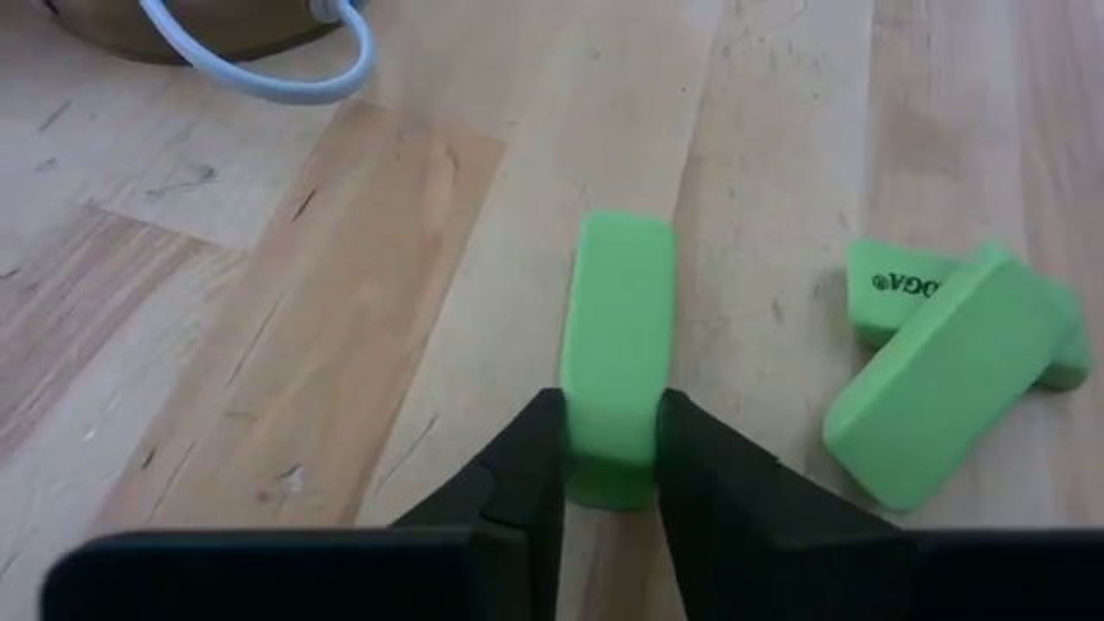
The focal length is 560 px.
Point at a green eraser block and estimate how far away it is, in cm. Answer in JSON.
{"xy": [618, 330], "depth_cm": 10.8}
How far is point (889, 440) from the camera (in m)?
0.104
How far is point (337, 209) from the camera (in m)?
0.126
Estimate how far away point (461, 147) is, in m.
0.135
